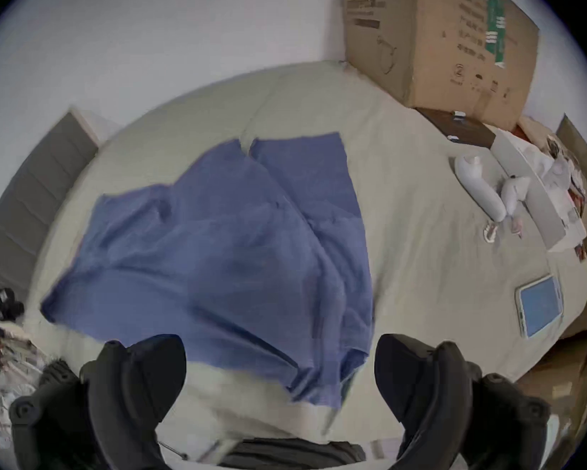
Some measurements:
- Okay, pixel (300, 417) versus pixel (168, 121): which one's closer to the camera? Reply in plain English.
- Pixel (300, 417), I think.
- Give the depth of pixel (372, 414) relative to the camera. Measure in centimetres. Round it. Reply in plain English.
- It's 14 centimetres away.
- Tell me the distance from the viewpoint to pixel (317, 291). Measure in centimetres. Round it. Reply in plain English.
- Pixel (317, 291) sits about 21 centimetres away.
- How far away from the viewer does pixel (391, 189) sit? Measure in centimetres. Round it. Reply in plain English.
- It's 27 centimetres away.
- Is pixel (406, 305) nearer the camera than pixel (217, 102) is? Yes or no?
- Yes.
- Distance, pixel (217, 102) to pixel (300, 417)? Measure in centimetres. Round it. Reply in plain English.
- Approximately 79 centimetres.
